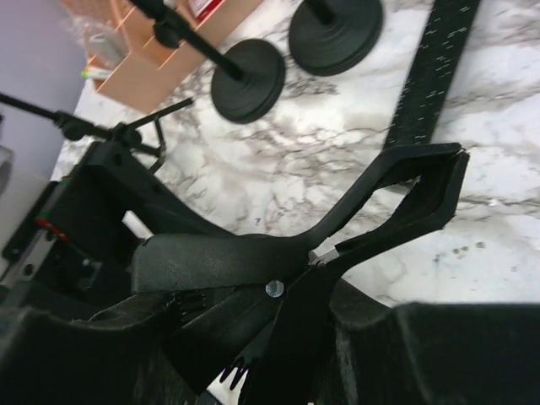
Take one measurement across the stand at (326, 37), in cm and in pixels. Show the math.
Physical size ≈ 10.4 cm
Endpoints: (288, 37), (377, 37)
Apparent size = 377 - 288 = 89 px
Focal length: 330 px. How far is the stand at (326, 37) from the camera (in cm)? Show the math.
Depth = focal length × physical size / apparent size = 330 × 10.4 / 89 = 38.6 cm
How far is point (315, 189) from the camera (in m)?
0.360
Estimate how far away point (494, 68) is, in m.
0.288
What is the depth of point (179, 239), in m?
0.088
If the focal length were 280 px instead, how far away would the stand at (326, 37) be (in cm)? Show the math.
Depth = focal length × physical size / apparent size = 280 × 10.4 / 89 = 32.7 cm
